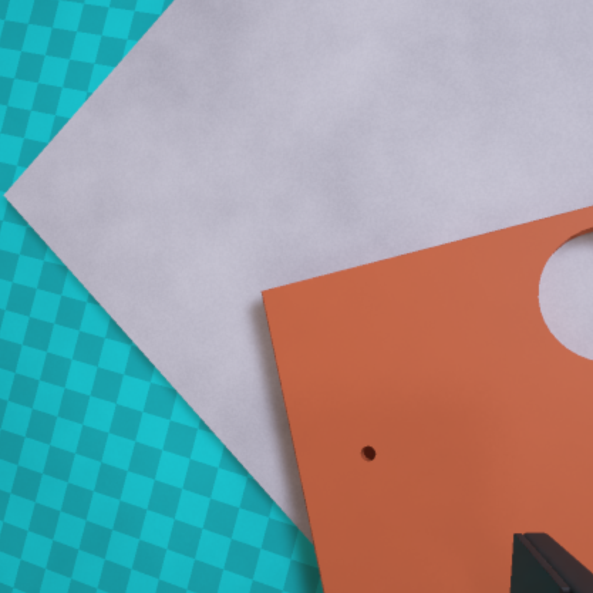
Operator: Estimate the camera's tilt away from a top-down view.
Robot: 16 degrees
